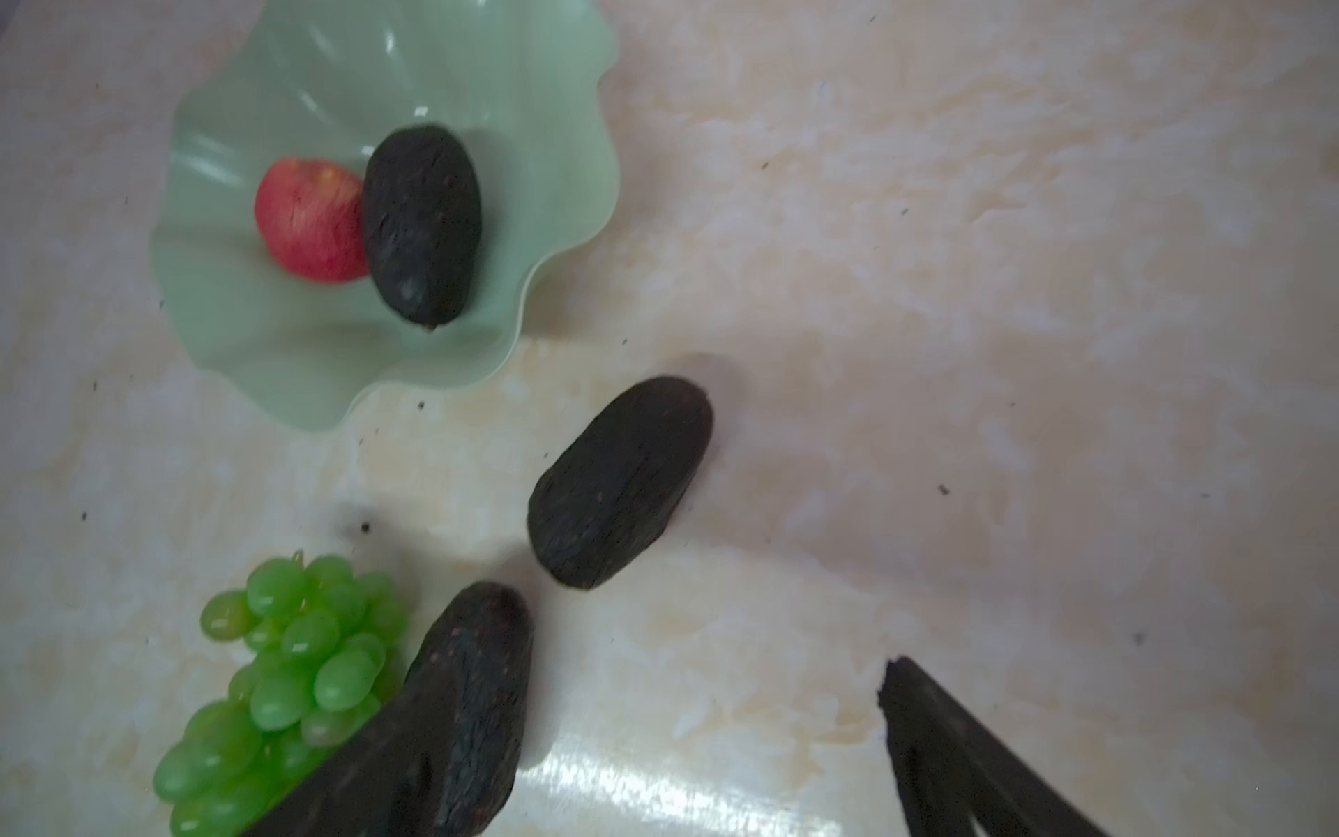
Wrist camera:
Is the dark bumpy fruit at column 611, row 489 broader than 2 cm?
Answer:
Yes
Which direction, right or left, gets the dark bumpy fruit at column 611, row 489 over to the pale green fruit bowl at column 341, row 71?
Answer:
Left
Which horizontal direction does the dark bumpy fruit at column 611, row 489 take toward the red fruit at column 309, row 196 in this image, right or left?
Answer:
Left
In the image, to move the pale green fruit bowl at column 341, row 71 to the dark bumpy fruit at column 611, row 489, is the direction down or up?
Answer:
Down
To bring the dark bumpy fruit at column 611, row 489 over to the red fruit at column 309, row 196, does the robot need to move it down or up in the image?
Answer:
Up
